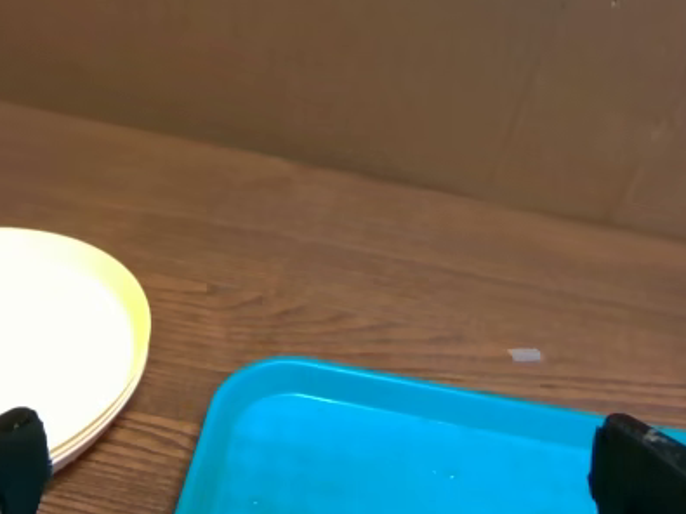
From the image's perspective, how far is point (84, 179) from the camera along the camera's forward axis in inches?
19.17

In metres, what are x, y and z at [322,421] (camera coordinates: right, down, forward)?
(-0.012, 0.090, 0.313)

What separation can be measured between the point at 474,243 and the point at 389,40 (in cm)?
21.4

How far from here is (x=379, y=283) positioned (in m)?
0.447

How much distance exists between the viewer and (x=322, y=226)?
0.504 m

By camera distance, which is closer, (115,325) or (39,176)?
(115,325)

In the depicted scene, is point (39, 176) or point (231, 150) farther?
point (231, 150)

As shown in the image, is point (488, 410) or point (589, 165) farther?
point (589, 165)

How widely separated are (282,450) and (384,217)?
296 millimetres

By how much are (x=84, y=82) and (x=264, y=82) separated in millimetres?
209

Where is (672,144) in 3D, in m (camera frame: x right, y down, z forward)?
(0.341, -0.116, 0.589)

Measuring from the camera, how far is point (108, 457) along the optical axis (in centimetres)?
26.7

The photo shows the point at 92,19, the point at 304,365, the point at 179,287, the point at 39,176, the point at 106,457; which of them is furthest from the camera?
the point at 92,19

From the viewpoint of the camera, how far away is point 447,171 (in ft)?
2.030

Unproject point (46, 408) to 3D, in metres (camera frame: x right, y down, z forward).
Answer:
(-0.146, 0.075, 0.273)

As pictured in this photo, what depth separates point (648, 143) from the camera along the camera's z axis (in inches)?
23.20

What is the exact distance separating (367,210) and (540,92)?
212mm

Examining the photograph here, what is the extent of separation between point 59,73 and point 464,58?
0.439m

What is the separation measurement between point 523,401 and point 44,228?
35.4cm

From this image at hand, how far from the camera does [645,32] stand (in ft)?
1.731

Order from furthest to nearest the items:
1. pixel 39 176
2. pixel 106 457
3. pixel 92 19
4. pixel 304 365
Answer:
pixel 92 19, pixel 39 176, pixel 304 365, pixel 106 457

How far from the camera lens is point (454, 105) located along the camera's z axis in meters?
0.577

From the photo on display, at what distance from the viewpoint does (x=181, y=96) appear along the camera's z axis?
0.603 metres
